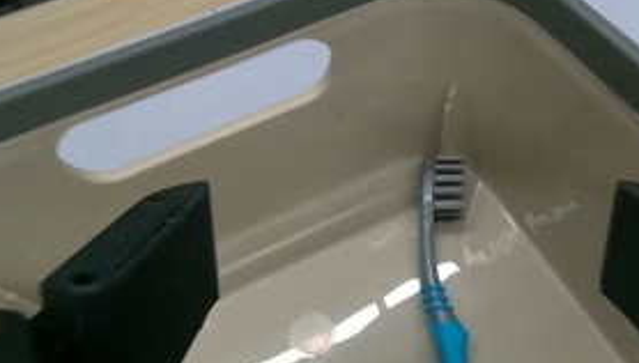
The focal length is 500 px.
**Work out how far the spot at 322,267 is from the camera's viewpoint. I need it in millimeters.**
~184 mm

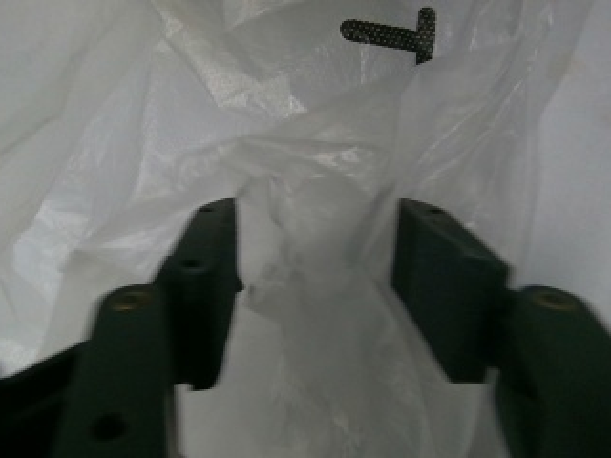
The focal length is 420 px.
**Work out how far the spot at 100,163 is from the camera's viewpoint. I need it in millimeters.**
~172 mm

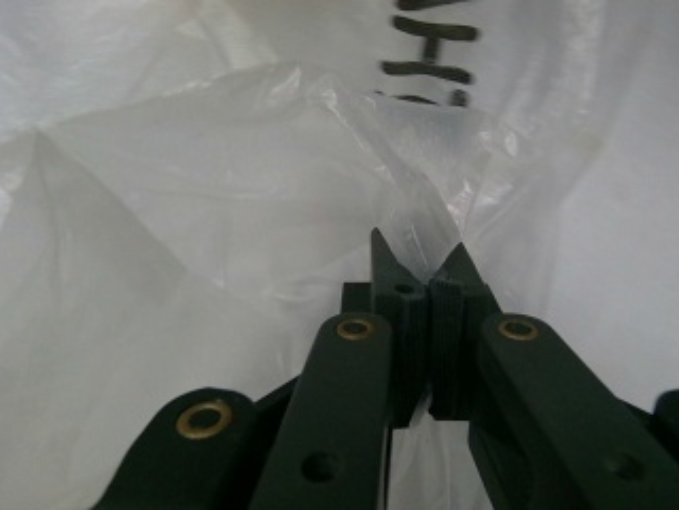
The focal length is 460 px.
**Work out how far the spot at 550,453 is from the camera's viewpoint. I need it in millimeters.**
~50 mm

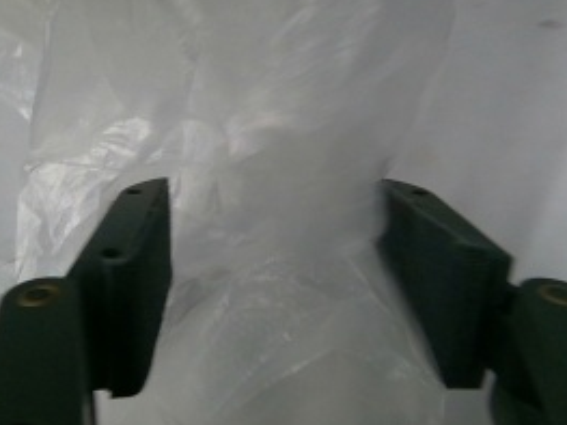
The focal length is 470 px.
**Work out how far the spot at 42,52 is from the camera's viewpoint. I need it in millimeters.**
~188 mm

